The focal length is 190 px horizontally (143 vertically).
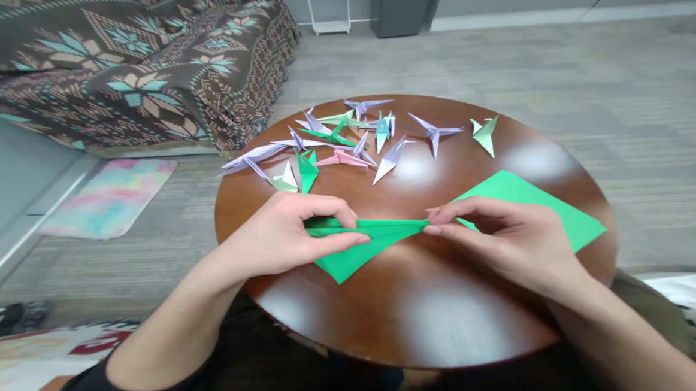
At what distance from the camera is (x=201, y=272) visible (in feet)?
0.498

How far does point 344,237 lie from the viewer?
0.168 metres

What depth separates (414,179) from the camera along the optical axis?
4.080ft

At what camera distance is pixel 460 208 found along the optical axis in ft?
0.535

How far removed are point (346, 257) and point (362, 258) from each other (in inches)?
0.66

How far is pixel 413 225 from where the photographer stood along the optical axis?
183 mm

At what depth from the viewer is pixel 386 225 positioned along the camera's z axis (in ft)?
0.598

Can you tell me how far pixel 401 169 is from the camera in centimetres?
120.1

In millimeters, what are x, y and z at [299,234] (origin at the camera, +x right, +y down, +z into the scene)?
(-38, 40, 149)

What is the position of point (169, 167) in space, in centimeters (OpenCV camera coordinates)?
(-113.7, -23.7, 123.3)

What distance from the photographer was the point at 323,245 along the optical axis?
15.2cm

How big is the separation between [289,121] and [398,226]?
14.84 inches

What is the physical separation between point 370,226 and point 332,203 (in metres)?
0.053

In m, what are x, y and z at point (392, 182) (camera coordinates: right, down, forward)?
(0.296, -0.117, 1.239)

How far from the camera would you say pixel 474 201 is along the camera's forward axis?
0.158 m
